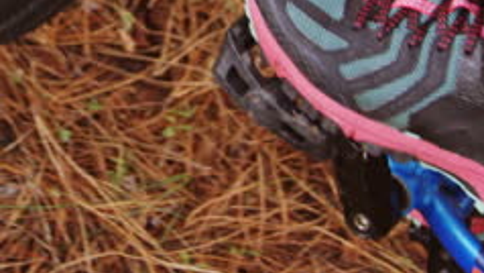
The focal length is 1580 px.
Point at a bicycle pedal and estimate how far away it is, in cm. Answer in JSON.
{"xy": [271, 96], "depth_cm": 102.4}
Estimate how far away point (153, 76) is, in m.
1.305
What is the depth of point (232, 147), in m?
1.260
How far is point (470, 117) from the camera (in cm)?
95.3
